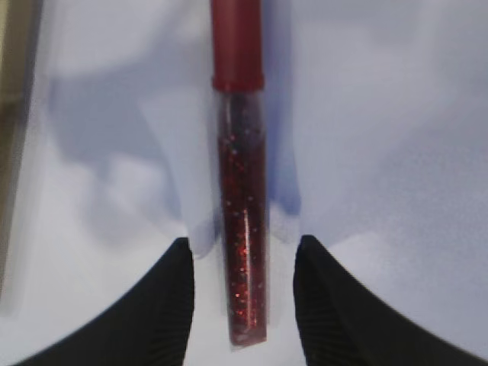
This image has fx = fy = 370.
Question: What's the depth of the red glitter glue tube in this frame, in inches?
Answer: 4.2 in

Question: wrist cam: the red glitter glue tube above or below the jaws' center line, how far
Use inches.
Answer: 0.9 in up

